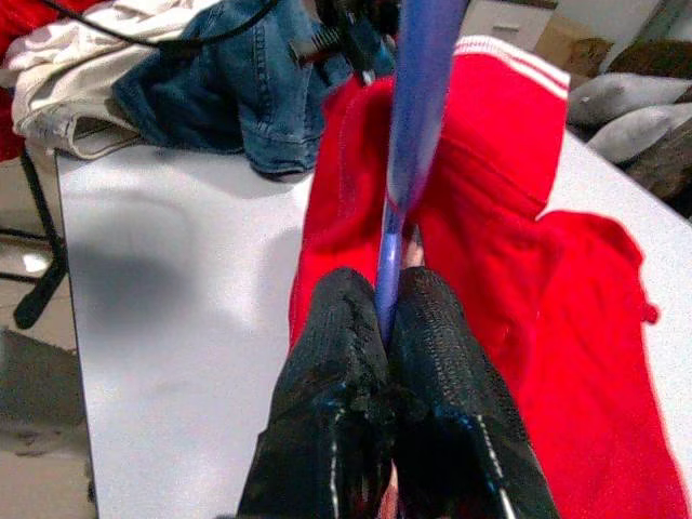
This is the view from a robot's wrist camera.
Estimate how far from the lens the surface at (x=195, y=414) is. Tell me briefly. It's 248 mm away.
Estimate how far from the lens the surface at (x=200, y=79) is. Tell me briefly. It's 406 mm away.
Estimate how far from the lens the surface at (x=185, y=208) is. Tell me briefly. It's 368 mm away.
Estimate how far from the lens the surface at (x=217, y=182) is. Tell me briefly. It's 402 mm away.
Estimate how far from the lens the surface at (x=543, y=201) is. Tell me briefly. It's 150 mm away.
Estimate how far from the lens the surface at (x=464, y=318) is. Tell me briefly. It's 73 mm away.
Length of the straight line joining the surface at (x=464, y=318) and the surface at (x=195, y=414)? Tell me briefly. About 220 mm apart.
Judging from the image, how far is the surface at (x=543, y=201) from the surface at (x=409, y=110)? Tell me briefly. I get 104 mm.
